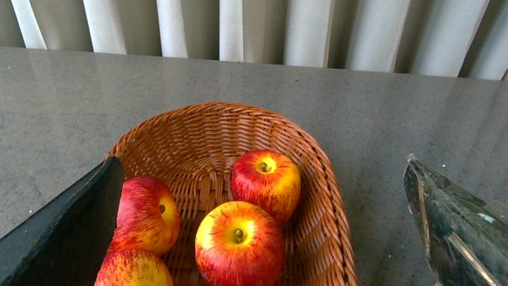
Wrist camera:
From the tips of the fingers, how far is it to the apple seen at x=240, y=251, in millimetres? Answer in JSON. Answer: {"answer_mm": 186}
